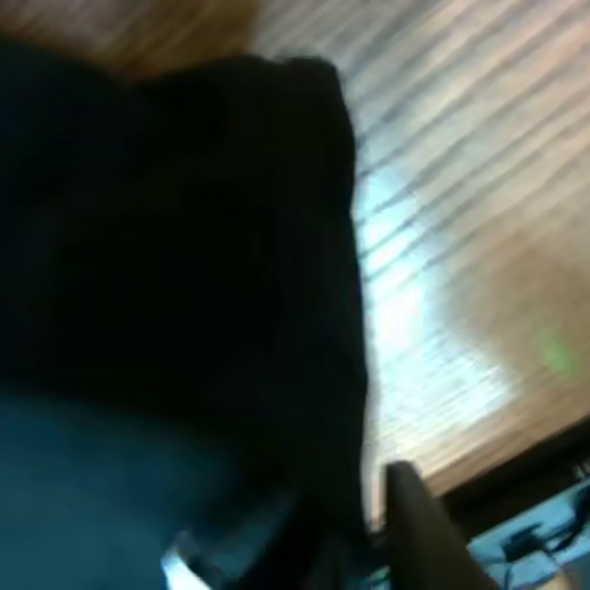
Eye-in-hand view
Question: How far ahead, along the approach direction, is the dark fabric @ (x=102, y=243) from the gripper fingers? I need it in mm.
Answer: 60

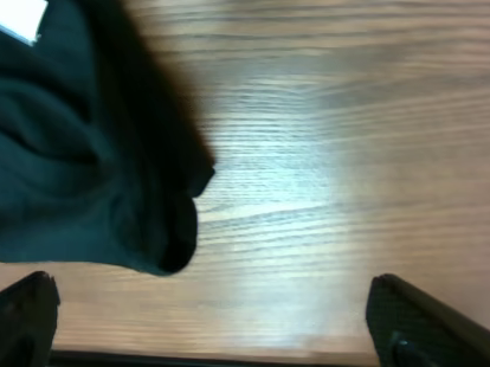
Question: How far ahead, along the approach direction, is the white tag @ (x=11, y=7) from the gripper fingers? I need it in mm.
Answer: 153

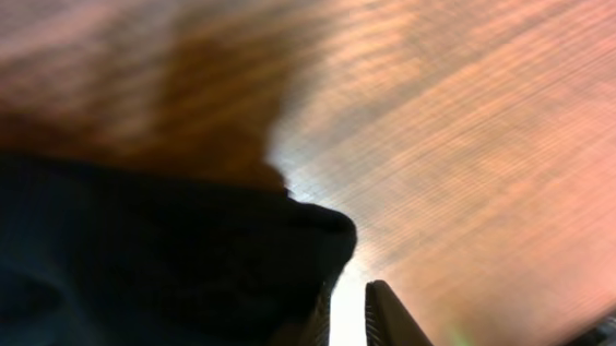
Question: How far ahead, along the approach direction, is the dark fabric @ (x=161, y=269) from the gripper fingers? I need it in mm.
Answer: 34

